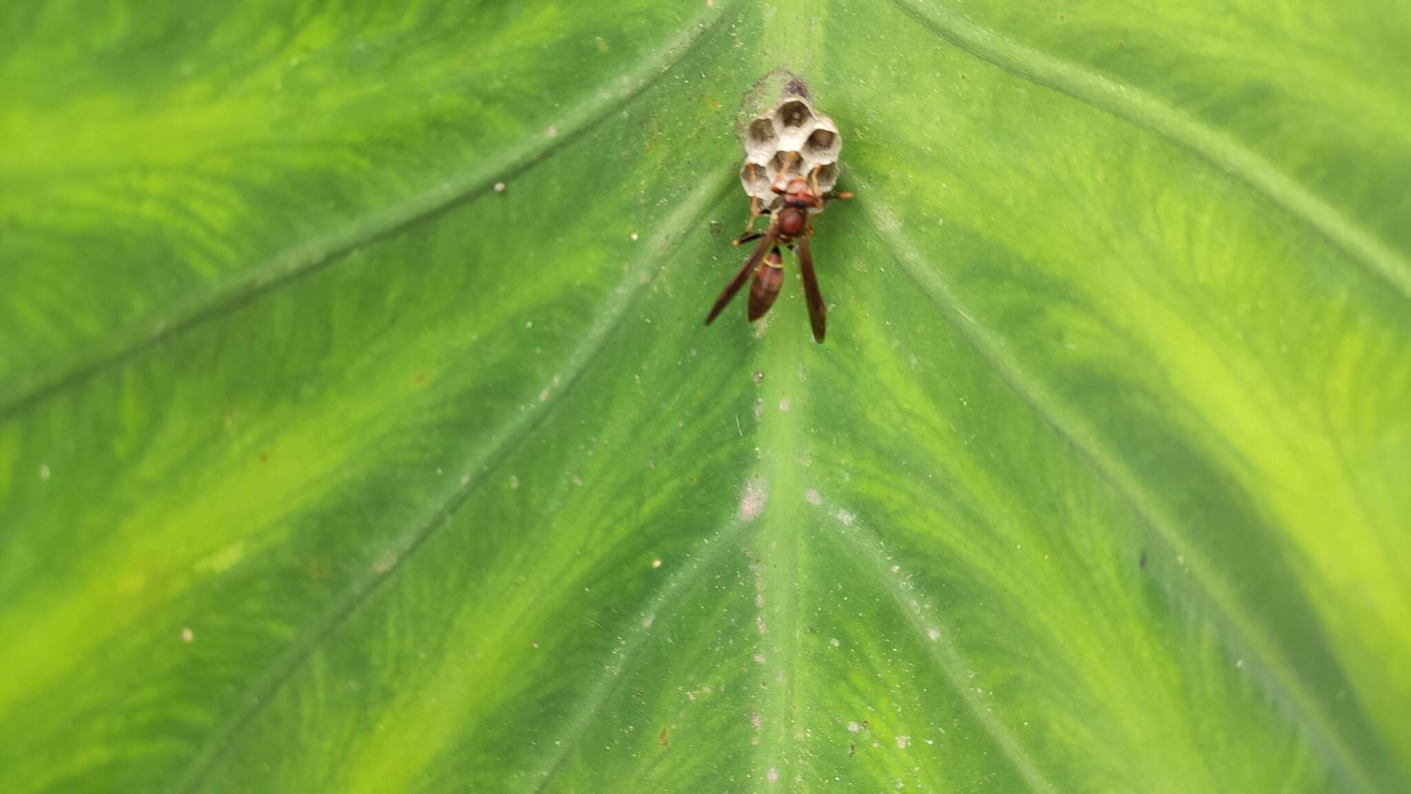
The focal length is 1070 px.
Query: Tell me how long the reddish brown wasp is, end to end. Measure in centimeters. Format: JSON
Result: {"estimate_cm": 1.6}
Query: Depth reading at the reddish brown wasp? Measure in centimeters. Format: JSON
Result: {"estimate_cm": 11.3}
